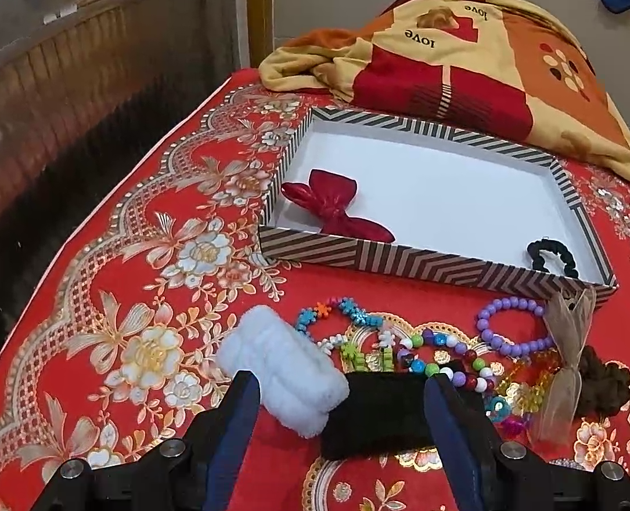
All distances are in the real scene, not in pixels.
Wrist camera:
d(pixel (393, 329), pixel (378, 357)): 2.4 cm.
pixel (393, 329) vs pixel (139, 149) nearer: Pixel (393, 329).
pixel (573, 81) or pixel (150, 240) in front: Pixel (150, 240).
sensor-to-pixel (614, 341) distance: 24.2 cm.
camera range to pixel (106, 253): 30.5 cm.
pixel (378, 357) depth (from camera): 24.0 cm.
